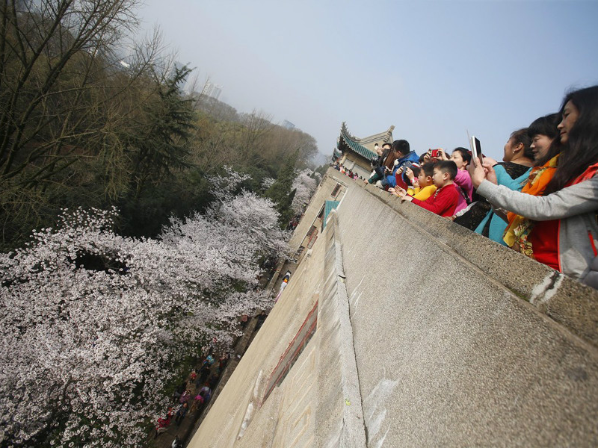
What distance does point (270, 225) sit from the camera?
2208 centimetres

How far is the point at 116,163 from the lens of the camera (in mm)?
10427

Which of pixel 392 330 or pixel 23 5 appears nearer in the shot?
pixel 392 330

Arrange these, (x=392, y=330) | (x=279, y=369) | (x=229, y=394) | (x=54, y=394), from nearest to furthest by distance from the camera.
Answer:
(x=392, y=330) → (x=279, y=369) → (x=229, y=394) → (x=54, y=394)

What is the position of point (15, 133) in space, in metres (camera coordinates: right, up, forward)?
(-8.91, 2.85, 9.44)

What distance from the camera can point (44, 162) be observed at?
1047 centimetres

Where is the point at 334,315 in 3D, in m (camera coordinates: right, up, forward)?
(0.32, -0.84, 2.78)

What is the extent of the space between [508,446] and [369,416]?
2.92 ft

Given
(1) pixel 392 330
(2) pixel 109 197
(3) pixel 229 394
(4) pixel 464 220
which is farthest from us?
(2) pixel 109 197

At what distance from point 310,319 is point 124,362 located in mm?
7845

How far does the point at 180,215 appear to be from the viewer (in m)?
17.6

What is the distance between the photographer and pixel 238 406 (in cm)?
475

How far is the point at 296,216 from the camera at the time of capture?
3734 centimetres

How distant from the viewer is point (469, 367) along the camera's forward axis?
3.69 ft

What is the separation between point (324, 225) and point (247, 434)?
820cm

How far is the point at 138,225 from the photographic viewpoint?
1470 cm

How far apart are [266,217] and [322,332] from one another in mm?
19627

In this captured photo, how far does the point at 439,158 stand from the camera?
195 inches

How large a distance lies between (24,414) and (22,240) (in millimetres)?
5291

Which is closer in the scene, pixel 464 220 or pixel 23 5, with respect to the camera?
pixel 464 220

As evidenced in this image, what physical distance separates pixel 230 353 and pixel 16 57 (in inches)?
508

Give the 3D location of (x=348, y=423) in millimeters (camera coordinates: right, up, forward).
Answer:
(258, -1041, 1580)

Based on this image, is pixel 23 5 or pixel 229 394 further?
pixel 23 5
